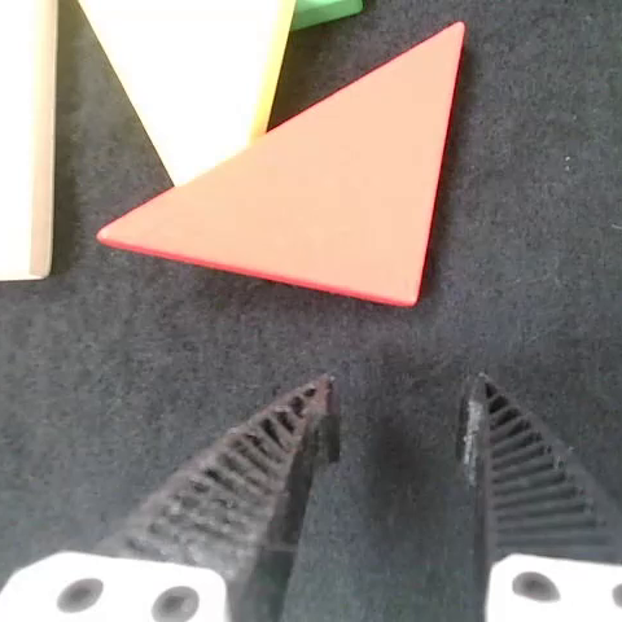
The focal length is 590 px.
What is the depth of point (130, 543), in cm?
8.2
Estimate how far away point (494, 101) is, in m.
0.142
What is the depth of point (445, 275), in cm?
14.1
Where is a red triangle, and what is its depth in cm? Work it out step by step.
Location: (324, 204)
Edges: (278, 127), (379, 301)
Size in pixels = sqrt((379 - 278)^2 + (301 - 127)^2) = 201 px
True size ≈ 4.5 cm
Distance = focal length * true size / size in pixels = 590 * 4.5 / 201 = 13.2 cm
